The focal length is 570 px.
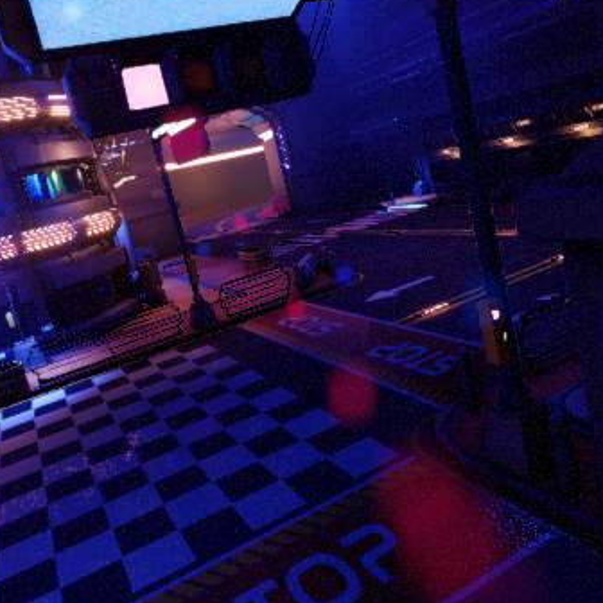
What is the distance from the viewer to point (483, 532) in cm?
770

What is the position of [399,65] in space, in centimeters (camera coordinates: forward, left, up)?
(3971, -673, 1665)

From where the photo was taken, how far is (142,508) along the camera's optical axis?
32.6ft

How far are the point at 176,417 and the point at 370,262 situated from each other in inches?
545

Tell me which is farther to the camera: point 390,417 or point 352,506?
point 390,417

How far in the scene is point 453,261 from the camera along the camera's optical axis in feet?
72.3

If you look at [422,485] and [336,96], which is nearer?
[422,485]

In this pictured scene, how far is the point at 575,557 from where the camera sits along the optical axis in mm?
6999

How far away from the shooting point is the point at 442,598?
6.81 meters

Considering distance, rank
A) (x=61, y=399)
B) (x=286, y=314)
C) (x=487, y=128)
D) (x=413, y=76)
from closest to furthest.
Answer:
(x=61, y=399) → (x=286, y=314) → (x=487, y=128) → (x=413, y=76)

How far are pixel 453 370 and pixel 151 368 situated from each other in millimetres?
9270

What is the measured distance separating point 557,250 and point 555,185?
50.2 feet

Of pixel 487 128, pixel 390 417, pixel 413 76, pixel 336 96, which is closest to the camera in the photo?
pixel 390 417

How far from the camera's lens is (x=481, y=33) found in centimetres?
3294

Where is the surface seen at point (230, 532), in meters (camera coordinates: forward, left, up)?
(8.79, 1.10, -3.41)

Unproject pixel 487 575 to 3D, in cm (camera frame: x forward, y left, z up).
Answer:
(701, -209, -311)

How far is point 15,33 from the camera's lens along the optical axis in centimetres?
486

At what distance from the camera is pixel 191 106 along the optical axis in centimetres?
569

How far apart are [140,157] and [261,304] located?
2683 centimetres

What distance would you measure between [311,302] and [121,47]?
15928mm

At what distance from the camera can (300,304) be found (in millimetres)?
21010

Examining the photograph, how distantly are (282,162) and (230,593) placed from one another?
1934 inches

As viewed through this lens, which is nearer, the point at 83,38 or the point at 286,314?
the point at 83,38
